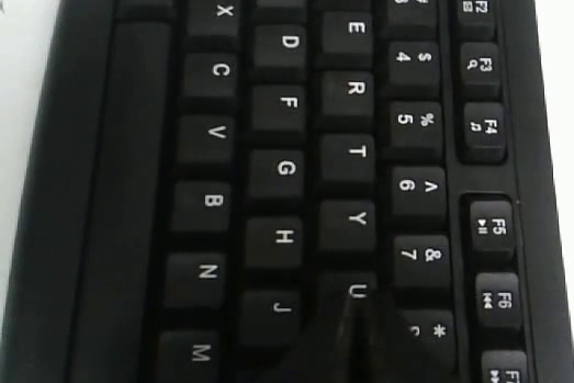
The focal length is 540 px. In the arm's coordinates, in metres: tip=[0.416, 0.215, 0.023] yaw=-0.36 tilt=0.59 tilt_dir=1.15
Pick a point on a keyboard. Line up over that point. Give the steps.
Keyboard: pixel (271, 144)
Going straight down, the gripper lands at: (353, 356)
Error right in the picture ≈ -0.024 m
Error up in the picture ≈ 0.055 m
Picture right, in the arm's axes = (cos(yaw), sin(yaw)) = (cos(-0.36), sin(-0.36)) = (0.936, -0.352)
Picture up, in the arm's axes = (-sin(yaw), cos(yaw)) = (0.352, 0.936)
Move = error right · picture right + error up · picture up = -0.024 · (0.936, -0.352) + 0.055 · (0.352, 0.936) = (-0.003, 0.060) m
New position = tip + move = (0.416, 0.215) + (-0.003, 0.060) = (0.413, 0.275) m
Distance to move = √((-0.003)² + 0.060²) = 0.060 m
Lined up already (within 0.02 m)? 0.060 ≥ 0.02, so no
